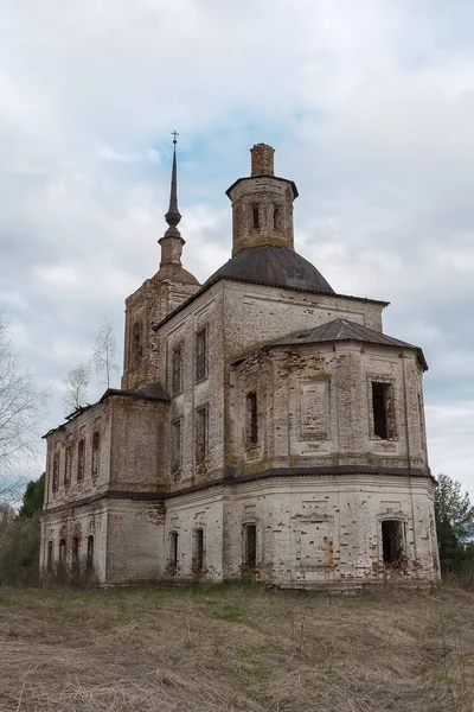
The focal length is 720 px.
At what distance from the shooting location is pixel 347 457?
1883 cm

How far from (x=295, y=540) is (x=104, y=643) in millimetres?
9911

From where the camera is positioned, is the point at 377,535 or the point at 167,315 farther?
the point at 167,315

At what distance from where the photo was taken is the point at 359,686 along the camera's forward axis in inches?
307

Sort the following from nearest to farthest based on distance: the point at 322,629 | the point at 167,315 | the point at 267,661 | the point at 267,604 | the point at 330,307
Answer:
the point at 267,661
the point at 322,629
the point at 267,604
the point at 330,307
the point at 167,315

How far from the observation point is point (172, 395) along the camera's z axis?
25.4 metres

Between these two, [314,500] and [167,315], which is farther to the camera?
[167,315]

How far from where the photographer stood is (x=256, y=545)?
63.6 feet

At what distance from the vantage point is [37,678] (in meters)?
6.71

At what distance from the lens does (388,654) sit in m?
9.66

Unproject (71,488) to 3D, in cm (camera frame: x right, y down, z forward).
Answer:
(-654, 523, 2853)

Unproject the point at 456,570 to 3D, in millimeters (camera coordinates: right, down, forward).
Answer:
(8568, 8337, 28094)

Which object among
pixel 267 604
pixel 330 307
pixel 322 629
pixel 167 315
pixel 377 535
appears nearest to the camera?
pixel 322 629

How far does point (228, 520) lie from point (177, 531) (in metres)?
3.57

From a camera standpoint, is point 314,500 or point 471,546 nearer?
point 314,500

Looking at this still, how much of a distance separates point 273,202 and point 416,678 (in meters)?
20.2

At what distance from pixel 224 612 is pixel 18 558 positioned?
71.7ft

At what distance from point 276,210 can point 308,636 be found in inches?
726

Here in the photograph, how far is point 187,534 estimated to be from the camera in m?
22.6

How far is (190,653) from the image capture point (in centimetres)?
891

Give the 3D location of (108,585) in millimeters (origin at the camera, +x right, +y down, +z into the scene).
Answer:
(-4083, 7283, 22891)

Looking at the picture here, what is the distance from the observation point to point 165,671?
7570 mm

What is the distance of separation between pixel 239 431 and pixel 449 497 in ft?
46.3
